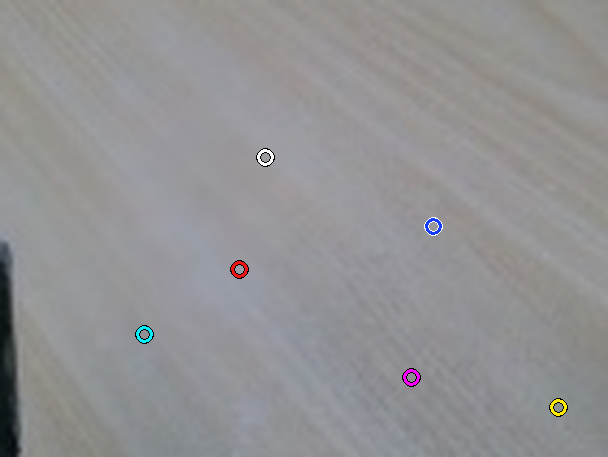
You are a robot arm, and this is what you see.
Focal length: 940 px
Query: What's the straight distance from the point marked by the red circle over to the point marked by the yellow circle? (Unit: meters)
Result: Best guess: 0.060 meters.
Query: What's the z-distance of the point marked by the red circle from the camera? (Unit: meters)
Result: The camera is 0.172 meters from the point marked by the red circle.
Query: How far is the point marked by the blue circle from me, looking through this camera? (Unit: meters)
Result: Around 0.180 meters.
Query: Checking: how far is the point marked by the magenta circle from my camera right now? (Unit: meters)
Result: About 0.158 meters.
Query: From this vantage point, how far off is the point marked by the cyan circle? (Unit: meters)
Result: Somewhere near 0.163 meters.
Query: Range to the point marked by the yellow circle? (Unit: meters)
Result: It's roughly 0.155 meters from the lens.
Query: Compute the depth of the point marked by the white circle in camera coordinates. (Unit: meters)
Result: It's 0.190 meters away.
